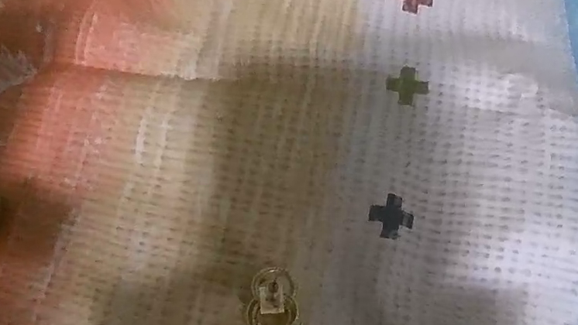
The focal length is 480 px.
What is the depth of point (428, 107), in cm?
17.6
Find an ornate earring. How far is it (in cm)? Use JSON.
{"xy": [272, 307], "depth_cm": 15.9}
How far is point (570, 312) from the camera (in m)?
0.147
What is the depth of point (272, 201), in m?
0.171
